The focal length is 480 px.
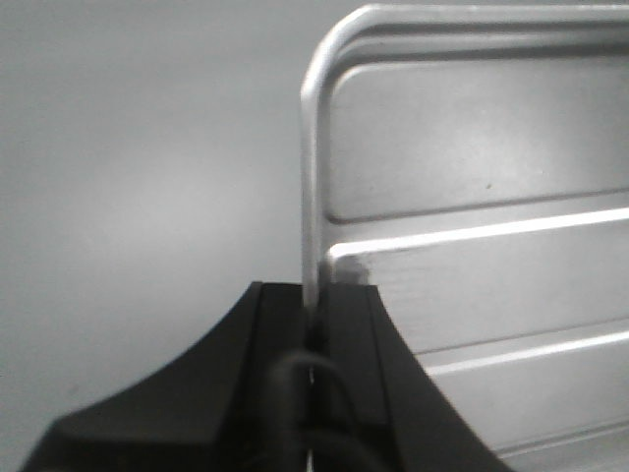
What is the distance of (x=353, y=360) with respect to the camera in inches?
3.30

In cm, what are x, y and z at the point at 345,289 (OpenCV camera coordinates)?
(1.0, 1.7, 10.9)

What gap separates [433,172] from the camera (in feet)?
0.470

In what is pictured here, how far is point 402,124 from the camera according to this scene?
0.445ft

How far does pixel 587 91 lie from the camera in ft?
0.492

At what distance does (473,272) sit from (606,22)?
8.2 cm

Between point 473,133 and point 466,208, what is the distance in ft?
0.079

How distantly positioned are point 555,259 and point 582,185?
26 millimetres

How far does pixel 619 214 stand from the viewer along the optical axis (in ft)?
0.549

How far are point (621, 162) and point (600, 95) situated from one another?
0.024 m

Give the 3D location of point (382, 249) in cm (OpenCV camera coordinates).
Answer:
(2.4, 1.0, 14.6)

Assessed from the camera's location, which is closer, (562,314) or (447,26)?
(447,26)

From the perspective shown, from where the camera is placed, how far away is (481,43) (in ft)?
0.434

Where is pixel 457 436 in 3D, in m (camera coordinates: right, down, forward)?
(0.021, 0.030, 0.066)

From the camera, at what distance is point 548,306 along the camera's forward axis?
166mm

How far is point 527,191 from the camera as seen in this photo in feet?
0.512

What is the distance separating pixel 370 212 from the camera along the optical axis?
5.56 inches

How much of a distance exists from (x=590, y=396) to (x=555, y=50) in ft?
0.417

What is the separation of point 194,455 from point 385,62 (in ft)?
0.352
